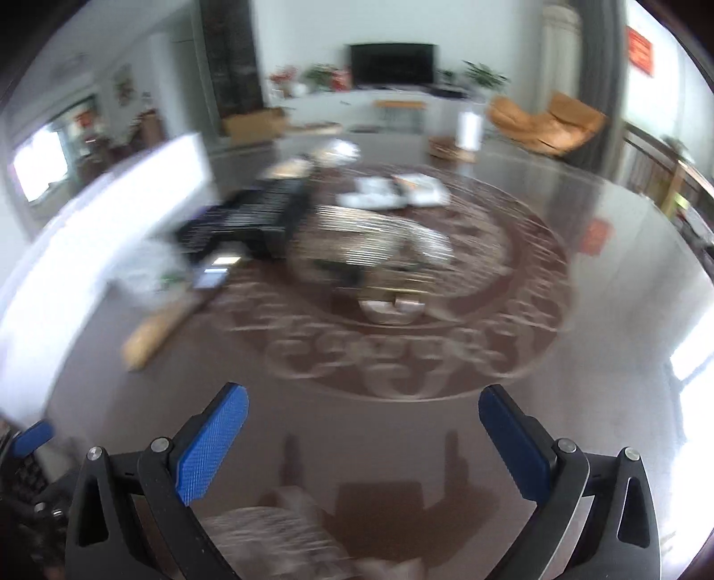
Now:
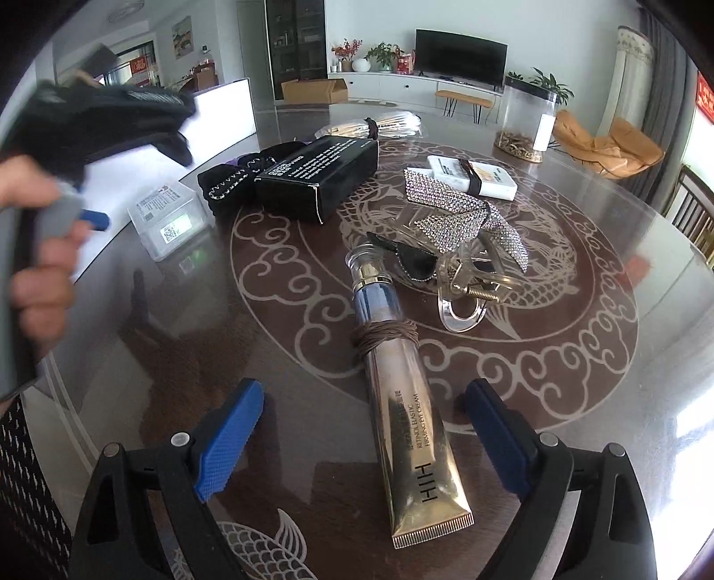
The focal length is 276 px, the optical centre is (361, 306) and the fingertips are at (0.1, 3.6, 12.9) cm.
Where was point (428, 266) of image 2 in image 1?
[361, 279]
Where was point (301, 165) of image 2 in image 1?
[251, 212]
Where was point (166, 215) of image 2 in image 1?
[148, 274]
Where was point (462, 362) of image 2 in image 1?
[406, 347]
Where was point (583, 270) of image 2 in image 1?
[515, 250]
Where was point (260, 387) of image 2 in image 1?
[244, 392]
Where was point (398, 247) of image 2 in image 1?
[338, 267]
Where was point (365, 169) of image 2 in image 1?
[305, 205]
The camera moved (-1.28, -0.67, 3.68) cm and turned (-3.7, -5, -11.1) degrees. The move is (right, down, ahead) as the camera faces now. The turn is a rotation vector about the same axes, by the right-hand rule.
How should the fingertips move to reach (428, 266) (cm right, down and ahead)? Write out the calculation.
In image 1: (361, 279)
Lens distortion: small
With the camera's turn undone = (361, 279) rotated by (3.7, 5, 11.1) degrees = (392, 264)
Parallax in x = 392 - 428 = -36 px
Pixels from centre = 392 - 361 = 31 px
Depth = (focal length · move right - pixels from centre · move ahead) / parallax = (276 · (-1.28) - 31 · 3.68) / (-36) = (-353.28 - 114.08) / (-36) = -467.36 / (-36) = 13.0 cm
Right of the camera = (x - centre x) · depth / focal length = (428 - 361) · 13.0 / 276 = 3.2 cm
Down from the camera = (y - centre y) · depth / focal length = (266 - 306) · 13.0 / 276 = -1.9 cm
From the fingertips = (right, down, depth) - fingertips = (3.2, -1.9, 13.0) - (0.1, 3.6, 12.9) = (3.1, -5.5, 0.1) cm
If I closed now, would that point be between the fingertips? no
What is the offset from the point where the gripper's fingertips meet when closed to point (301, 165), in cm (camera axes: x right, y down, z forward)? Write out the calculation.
In image 1: (251, 212)
Lens distortion: too large to triangulate
Depth ≈ 18.7 cm
Right of the camera ≈ -4.6 cm
Down from the camera ≈ -10.8 cm
From the fingertips = (right, down, depth) - fingertips = (-4.6, -10.8, 18.7) - (0.1, 3.6, 12.9) = (-4.7, -14.4, 5.8) cm
If I closed now, would that point be between the fingertips? no
